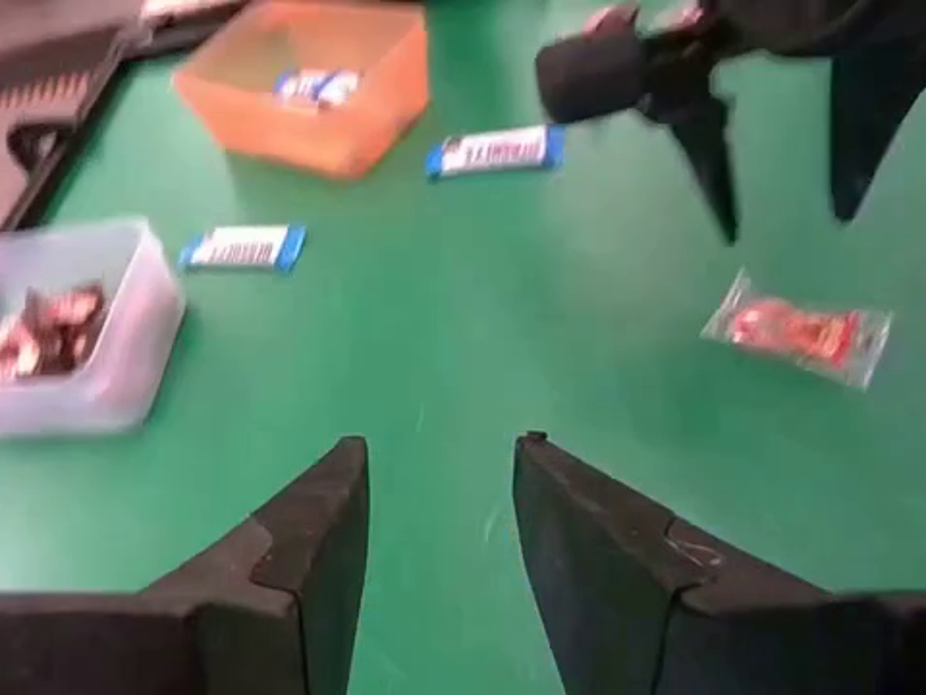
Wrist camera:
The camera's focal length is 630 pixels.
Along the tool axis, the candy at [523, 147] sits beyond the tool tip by 0.357 metres.
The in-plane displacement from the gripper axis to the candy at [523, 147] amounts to 0.084 metres right and 0.042 metres up.
